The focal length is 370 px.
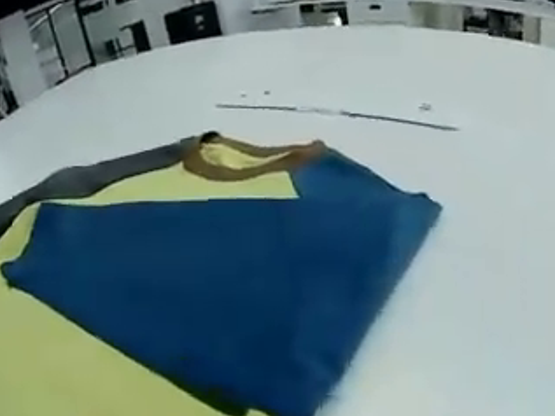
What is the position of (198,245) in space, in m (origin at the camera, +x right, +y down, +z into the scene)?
(-0.046, 0.021, 0.213)

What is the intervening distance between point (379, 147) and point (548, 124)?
192 millimetres

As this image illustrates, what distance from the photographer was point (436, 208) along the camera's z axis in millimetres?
206

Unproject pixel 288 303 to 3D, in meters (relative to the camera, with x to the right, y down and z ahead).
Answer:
(0.005, 0.043, 0.164)

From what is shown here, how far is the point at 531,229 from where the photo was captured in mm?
182

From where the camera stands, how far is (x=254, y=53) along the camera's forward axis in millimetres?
746

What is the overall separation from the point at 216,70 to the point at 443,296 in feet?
2.053

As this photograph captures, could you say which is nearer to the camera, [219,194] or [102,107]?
[219,194]

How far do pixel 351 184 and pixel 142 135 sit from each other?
0.301 meters

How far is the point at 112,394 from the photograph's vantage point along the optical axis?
0.147m

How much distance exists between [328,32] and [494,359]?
87.6 centimetres

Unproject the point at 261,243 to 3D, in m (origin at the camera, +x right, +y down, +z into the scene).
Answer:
(-0.009, 0.020, 0.203)

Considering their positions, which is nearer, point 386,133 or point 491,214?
point 491,214

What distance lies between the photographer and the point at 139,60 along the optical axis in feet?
3.870

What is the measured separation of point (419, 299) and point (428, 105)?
0.262 metres

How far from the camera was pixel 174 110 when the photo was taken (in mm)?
496

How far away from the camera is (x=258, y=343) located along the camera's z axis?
14.9cm

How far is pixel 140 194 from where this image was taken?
0.294 meters

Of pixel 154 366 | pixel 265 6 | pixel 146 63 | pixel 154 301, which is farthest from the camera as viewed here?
pixel 265 6

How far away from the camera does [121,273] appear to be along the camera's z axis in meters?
0.207

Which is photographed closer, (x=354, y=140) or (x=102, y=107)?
(x=354, y=140)

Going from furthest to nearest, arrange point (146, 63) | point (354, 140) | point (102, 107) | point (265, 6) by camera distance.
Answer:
point (265, 6) → point (146, 63) → point (102, 107) → point (354, 140)

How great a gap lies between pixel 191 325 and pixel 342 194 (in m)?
0.126
